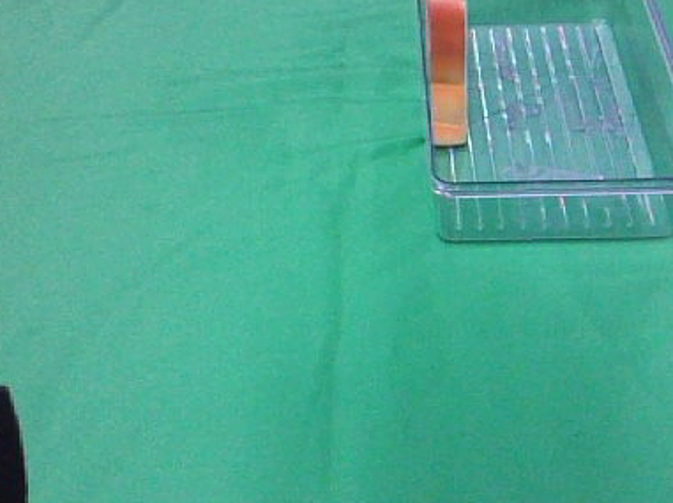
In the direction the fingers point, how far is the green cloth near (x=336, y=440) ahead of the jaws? about 22.0 cm
